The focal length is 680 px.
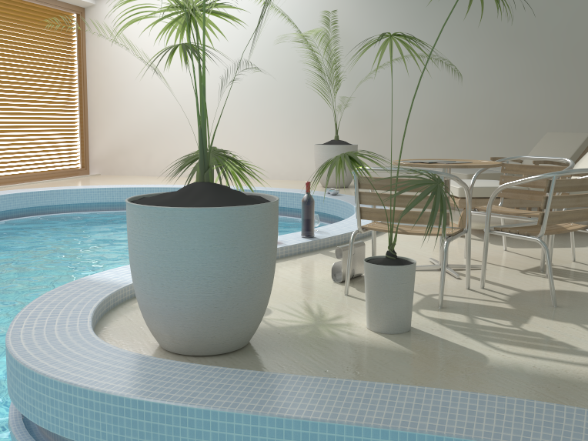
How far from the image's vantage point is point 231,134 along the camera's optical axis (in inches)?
460

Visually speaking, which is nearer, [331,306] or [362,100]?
[331,306]

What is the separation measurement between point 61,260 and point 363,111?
6234 mm

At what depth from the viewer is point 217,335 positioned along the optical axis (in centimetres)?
280

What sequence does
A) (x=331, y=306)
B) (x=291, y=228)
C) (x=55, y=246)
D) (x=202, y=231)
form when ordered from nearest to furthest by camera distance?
(x=202, y=231), (x=331, y=306), (x=55, y=246), (x=291, y=228)

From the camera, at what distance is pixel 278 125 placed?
11.4 metres

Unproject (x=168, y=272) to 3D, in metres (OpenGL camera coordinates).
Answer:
(-0.50, -0.20, -2.70)

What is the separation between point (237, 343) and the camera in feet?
9.50

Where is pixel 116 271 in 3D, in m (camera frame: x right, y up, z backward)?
(-1.07, -0.31, -4.11)

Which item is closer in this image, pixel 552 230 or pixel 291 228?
pixel 552 230

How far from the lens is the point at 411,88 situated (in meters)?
10.7

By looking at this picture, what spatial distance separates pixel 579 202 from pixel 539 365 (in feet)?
4.52

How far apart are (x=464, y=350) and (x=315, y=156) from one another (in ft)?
24.3

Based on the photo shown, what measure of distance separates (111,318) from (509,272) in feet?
8.42

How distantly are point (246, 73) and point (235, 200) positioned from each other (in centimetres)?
896

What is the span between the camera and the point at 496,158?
833cm

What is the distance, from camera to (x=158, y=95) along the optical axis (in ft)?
39.2

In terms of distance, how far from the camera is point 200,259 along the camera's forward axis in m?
2.68

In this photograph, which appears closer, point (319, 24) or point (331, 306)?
point (331, 306)

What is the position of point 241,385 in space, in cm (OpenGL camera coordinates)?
(-18, -56, -235)

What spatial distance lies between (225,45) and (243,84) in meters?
0.74

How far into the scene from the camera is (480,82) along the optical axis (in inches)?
411

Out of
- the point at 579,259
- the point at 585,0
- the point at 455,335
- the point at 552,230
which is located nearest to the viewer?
the point at 455,335
